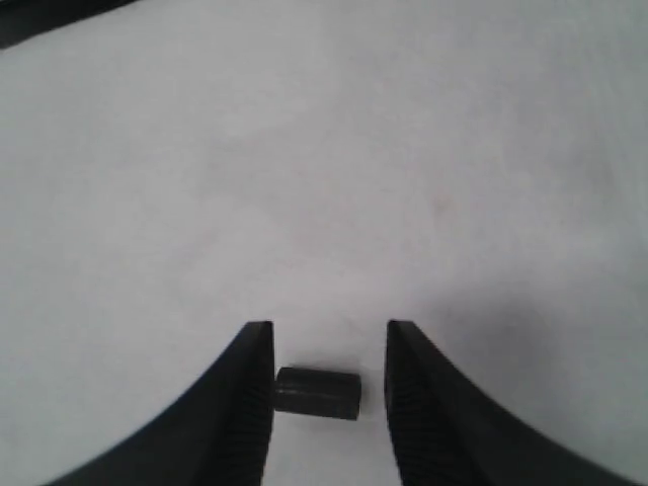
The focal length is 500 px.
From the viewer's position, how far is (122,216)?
23.8cm

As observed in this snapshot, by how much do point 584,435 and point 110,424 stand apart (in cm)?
20.2

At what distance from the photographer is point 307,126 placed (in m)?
0.225

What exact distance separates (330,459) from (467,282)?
0.308 feet

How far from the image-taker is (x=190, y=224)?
0.232m

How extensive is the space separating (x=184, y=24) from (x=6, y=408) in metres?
0.203

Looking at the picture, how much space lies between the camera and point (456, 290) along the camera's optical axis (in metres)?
0.208

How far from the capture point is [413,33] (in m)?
0.220

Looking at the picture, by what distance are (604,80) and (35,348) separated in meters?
0.280

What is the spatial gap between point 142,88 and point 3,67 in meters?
0.078

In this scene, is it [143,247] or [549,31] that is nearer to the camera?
[549,31]

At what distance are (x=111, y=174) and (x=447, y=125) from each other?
157 millimetres

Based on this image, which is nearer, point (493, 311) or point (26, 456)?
point (493, 311)

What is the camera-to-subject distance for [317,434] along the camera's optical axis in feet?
0.701

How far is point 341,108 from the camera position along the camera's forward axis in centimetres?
22.3

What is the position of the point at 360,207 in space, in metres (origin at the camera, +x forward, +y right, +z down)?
(0.218, 0.016, -0.006)

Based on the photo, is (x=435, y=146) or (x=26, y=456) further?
(x=26, y=456)

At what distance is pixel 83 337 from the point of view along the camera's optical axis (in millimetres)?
237

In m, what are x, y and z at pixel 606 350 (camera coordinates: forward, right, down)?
(0.196, 0.110, 0.050)

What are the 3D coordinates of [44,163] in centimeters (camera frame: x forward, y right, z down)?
(24.7, -13.7, -2.8)

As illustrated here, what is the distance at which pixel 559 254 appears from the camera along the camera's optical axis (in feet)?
0.662
